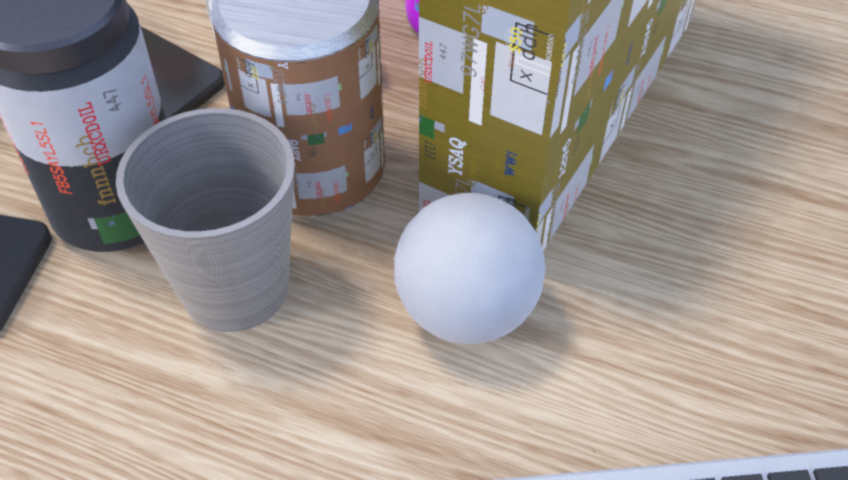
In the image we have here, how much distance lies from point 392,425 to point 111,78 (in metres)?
0.187

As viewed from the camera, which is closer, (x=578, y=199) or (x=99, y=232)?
(x=99, y=232)

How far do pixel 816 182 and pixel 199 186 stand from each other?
1.033 feet

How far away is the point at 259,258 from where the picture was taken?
40.4 cm

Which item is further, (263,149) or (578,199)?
(578,199)

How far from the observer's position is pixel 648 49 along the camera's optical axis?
506 mm

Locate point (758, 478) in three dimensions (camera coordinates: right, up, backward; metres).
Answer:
(0.133, -0.095, -0.383)

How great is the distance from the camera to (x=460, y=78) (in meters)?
0.400

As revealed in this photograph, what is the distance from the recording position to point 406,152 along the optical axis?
0.518 meters

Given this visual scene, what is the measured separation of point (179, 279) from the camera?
1.343 ft

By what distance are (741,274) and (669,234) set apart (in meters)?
0.040

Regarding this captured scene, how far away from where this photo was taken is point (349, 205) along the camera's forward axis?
19.12 inches

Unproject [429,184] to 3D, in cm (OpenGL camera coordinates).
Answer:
(0.3, 2.7, -46.1)

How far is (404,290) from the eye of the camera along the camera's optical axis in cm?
41.3

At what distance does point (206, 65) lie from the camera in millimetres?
549

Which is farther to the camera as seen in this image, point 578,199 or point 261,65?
point 578,199

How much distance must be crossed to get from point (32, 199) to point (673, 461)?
0.338 m

